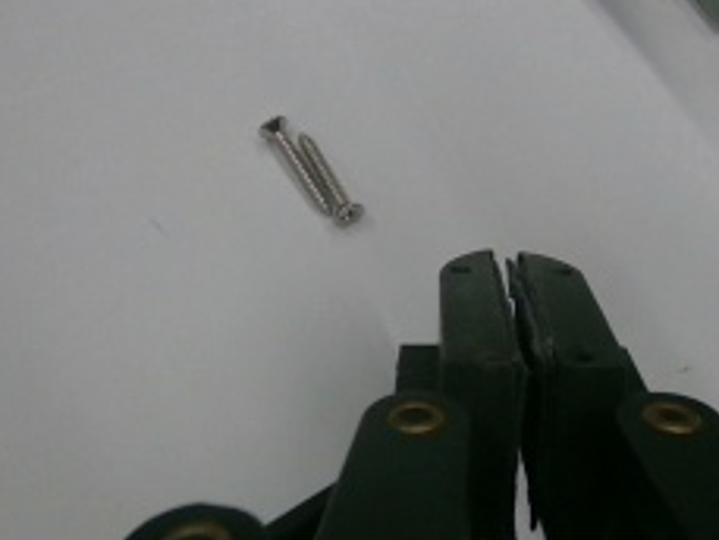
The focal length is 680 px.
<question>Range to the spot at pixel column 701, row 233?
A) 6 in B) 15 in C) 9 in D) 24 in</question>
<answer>A</answer>
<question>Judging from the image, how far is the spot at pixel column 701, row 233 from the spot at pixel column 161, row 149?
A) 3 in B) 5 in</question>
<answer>B</answer>
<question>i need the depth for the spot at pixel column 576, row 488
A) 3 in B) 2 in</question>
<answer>A</answer>
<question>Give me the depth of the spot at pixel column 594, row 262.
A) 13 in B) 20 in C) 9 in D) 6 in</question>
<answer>D</answer>
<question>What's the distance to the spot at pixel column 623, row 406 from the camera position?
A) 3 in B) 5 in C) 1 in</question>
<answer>A</answer>
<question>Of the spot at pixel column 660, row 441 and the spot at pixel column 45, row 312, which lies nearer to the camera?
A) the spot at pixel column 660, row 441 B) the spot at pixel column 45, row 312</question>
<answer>A</answer>
